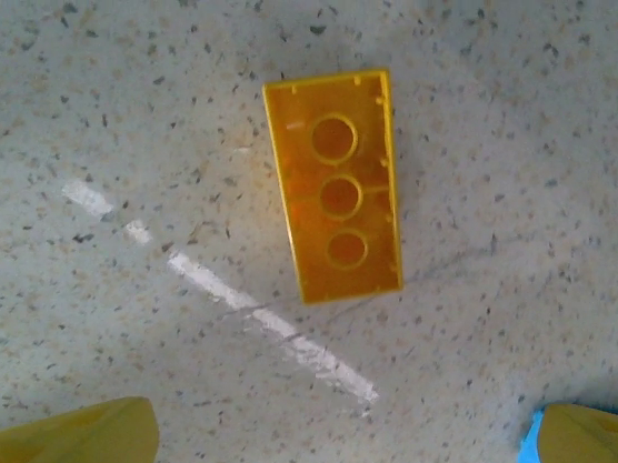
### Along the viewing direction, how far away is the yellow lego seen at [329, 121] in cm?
11.2 cm

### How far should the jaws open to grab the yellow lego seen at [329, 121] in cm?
3.1 cm

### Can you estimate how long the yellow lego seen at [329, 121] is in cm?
6.2 cm

